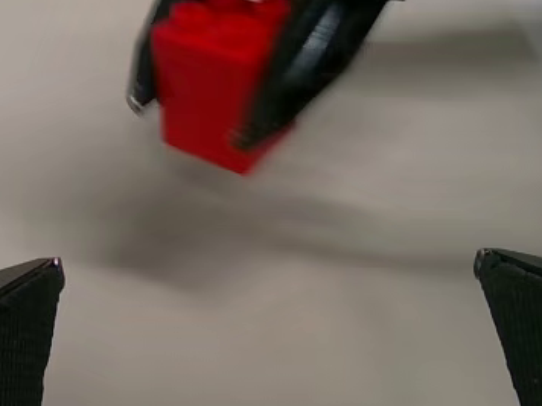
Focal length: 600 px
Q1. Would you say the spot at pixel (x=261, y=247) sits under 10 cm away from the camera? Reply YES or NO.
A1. NO.

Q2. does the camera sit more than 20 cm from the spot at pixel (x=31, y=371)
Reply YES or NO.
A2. NO.

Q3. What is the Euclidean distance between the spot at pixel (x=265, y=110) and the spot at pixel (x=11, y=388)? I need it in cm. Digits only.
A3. 10.0

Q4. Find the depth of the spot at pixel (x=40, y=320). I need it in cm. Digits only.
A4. 8.8

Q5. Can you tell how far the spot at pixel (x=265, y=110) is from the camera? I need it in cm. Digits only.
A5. 15.5

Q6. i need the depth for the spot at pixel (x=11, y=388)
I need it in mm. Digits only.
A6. 73

